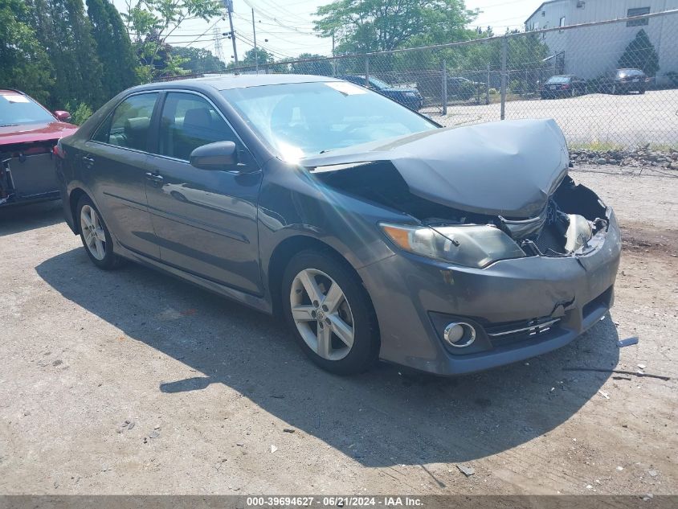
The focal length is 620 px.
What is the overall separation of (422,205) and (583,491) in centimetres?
155

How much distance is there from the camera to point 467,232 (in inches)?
121

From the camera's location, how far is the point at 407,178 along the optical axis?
3203mm

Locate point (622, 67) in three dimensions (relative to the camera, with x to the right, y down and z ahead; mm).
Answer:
(6828, -4513, 14973)

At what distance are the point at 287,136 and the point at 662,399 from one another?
8.58 feet

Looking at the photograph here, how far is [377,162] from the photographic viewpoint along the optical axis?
10.8 feet

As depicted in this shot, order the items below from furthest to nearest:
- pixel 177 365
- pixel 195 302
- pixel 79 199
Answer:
1. pixel 79 199
2. pixel 195 302
3. pixel 177 365

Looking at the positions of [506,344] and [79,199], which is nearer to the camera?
[506,344]

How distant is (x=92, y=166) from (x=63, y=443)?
295 centimetres

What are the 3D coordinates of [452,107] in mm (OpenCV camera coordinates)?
(2800, -3621, 15291)

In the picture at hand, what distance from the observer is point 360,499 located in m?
2.57

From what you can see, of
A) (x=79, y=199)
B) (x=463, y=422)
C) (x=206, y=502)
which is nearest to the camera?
(x=206, y=502)

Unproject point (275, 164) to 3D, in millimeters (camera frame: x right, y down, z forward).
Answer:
(-384, -540, 3728)

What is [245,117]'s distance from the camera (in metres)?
4.03

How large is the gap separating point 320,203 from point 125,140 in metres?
2.45

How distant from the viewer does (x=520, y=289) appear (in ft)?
9.86

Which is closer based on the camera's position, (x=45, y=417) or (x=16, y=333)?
(x=45, y=417)

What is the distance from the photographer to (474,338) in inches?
120

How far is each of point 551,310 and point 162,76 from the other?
2136 centimetres

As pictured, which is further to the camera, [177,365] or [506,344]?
[177,365]

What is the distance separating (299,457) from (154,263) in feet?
8.36

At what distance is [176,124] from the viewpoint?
4577 millimetres

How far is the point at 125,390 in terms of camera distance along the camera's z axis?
141 inches
